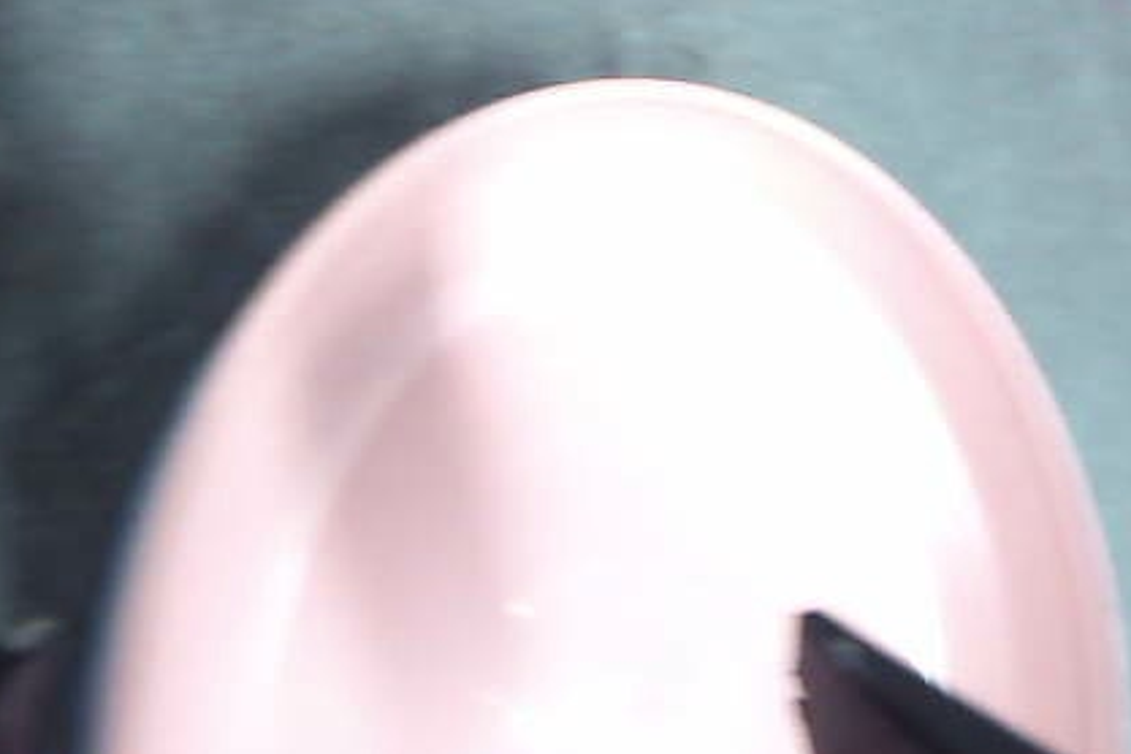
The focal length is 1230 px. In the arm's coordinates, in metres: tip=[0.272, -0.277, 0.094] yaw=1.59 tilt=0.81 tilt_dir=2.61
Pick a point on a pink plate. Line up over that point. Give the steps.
Pink plate: pixel (625, 383)
Where the gripper would land: (232, 684)
Offset right in the picture ≈ 0.071 m
Offset up in the picture ≈ 0.053 m
Picture right, in the arm's axes = (cos(yaw), sin(yaw)) = (cos(1.59), sin(1.59)) = (-0.019, 1.000)
Picture up, in the arm's axes = (-sin(yaw), cos(yaw)) = (-1.000, -0.019)
Move = offset right * picture right + offset up * picture up = 0.071 * (-0.019, 1.000) + 0.053 * (-1.000, -0.019) = (-0.054, 0.070) m
Goal = tip + move = (0.272, -0.277) + (-0.054, 0.070) = (0.218, -0.207) m
Distance to move = sqrt((-0.054)^2 + 0.070^2) = 0.088 m
Lined up before moving (within 0.02 m)? 0.088 >= 0.02, so no
